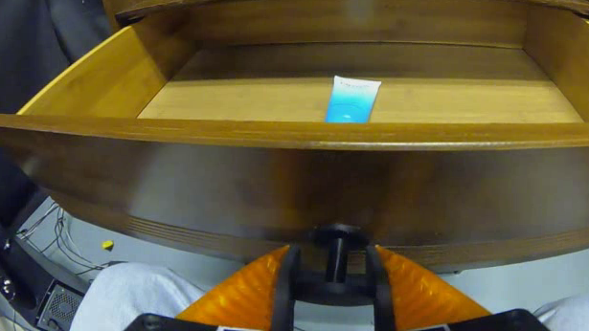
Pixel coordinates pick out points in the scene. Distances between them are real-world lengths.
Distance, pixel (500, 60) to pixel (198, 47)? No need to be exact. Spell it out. Forty-two centimetres.
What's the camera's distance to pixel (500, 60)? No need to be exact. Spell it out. Thirty centimetres.
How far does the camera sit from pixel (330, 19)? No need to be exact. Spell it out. Thirty-six centimetres.
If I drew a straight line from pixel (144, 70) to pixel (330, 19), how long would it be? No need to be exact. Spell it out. Twenty-four centimetres.
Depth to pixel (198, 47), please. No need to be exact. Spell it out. Forty-two centimetres.
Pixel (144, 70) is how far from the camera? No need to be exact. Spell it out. Thirty-two centimetres.
